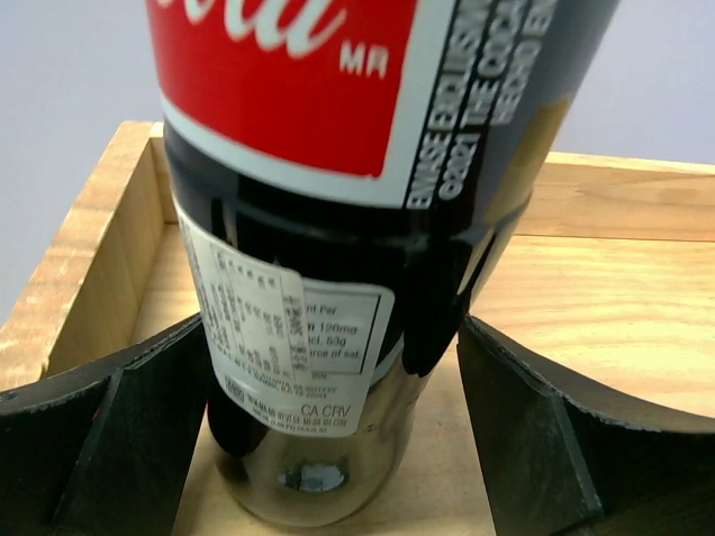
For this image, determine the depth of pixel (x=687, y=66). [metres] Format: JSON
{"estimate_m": 0.343}
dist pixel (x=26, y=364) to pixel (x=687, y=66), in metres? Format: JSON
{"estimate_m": 0.452}
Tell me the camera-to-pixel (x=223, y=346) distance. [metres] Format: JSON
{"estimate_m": 0.090}
